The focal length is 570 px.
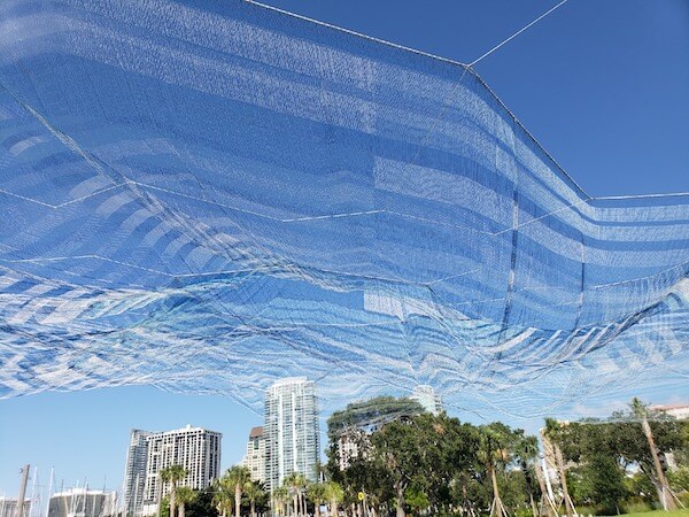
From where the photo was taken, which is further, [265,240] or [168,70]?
[265,240]

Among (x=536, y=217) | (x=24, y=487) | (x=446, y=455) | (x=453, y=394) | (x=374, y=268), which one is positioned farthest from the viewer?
(x=446, y=455)

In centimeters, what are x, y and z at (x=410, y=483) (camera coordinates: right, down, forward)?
(524, 1781, 4519)

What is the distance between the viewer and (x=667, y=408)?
10.7 m

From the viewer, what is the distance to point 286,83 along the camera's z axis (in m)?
4.07

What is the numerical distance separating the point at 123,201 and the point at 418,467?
42526 mm

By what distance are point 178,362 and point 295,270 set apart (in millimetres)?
5124

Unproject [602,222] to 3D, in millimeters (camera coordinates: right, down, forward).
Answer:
(2755, -387, 6086)

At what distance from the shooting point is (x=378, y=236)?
5.88 metres

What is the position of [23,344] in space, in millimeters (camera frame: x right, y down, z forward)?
(-5243, 1398, 9305)

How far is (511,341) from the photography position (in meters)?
8.39

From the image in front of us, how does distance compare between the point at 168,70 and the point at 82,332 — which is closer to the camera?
the point at 168,70

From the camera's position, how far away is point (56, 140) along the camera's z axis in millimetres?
4922

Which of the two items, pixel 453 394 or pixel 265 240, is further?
pixel 453 394

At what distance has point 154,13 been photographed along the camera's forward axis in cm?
371

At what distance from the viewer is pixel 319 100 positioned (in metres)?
4.20

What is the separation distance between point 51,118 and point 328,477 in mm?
53162

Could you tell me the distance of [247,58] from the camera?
12.8ft

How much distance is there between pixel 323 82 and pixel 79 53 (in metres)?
1.69

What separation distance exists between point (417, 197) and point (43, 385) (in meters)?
8.96

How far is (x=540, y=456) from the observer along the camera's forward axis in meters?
42.2

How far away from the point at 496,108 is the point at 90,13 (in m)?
3.03

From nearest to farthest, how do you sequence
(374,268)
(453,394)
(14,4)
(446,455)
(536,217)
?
(14,4) < (536,217) < (374,268) < (453,394) < (446,455)
